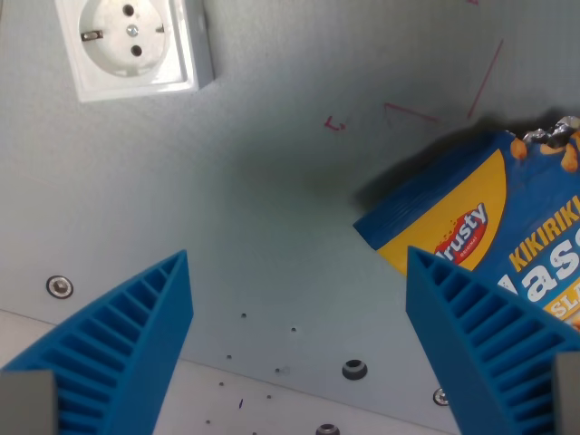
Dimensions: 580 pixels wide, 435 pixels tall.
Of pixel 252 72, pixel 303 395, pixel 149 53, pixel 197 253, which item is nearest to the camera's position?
pixel 149 53

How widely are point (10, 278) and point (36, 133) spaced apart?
0.108 m

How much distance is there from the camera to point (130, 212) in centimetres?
35.3

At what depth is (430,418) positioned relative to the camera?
16.92 inches

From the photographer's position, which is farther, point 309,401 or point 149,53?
point 309,401

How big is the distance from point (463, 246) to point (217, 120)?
16.3cm

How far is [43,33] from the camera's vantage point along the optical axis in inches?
12.01

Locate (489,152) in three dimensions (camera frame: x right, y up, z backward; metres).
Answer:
(0.106, 0.038, -0.296)

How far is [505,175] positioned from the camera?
301mm

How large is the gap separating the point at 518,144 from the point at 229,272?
196 millimetres

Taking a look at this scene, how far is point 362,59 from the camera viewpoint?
311mm

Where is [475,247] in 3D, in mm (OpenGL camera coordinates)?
(106, -14, -319)

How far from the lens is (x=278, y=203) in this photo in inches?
13.78

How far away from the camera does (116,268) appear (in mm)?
371

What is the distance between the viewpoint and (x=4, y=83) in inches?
12.50

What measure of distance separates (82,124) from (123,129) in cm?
2.4

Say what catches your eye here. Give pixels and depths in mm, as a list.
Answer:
- white wall-type socket [136, 43]: 276 mm
- grey counter [273, 207]: 351 mm

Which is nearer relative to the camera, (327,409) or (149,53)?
(149,53)
